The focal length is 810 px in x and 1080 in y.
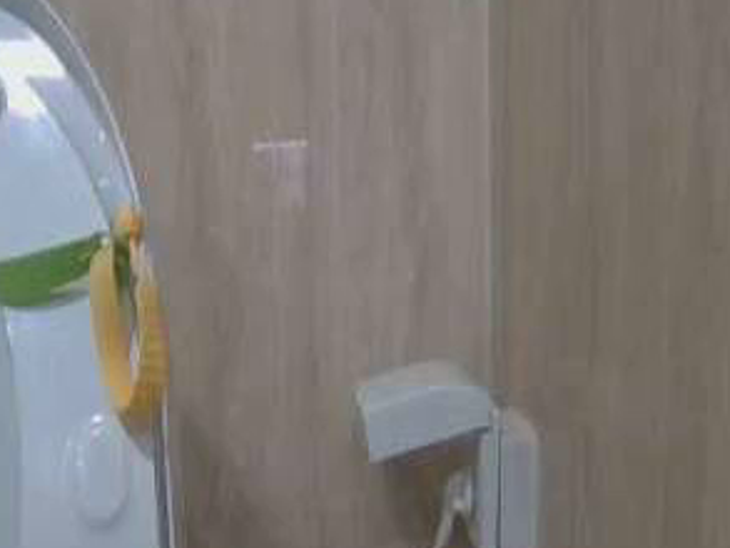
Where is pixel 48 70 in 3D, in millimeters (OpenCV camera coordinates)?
(-204, -98, 524)

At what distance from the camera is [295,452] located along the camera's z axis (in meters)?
0.777

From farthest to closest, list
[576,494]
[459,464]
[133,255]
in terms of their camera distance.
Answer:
[459,464]
[576,494]
[133,255]

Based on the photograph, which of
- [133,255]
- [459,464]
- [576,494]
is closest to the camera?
[133,255]

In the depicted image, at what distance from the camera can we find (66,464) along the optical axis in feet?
1.512

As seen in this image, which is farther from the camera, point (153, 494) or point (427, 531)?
point (427, 531)

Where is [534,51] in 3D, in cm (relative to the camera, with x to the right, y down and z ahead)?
(15.0, -14.5, 72.6)

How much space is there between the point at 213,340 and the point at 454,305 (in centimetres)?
23.5

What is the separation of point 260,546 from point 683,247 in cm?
46.2

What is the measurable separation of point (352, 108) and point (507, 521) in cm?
33.8

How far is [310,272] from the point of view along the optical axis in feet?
2.572

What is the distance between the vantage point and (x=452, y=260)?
0.790 metres

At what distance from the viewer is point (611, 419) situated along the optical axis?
55.7 cm

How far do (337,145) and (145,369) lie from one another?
404mm

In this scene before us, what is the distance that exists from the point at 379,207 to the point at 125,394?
1.283 feet

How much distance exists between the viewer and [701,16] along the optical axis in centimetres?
46.8

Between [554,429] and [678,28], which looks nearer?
[678,28]

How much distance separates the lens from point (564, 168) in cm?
65.7

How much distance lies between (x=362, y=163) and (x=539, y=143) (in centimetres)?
17.1

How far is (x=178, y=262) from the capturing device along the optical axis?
779 millimetres

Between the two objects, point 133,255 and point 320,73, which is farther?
point 320,73

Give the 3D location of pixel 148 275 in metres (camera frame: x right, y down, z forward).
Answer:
(-0.117, 0.001, 0.436)

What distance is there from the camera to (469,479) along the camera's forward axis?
65.4 cm
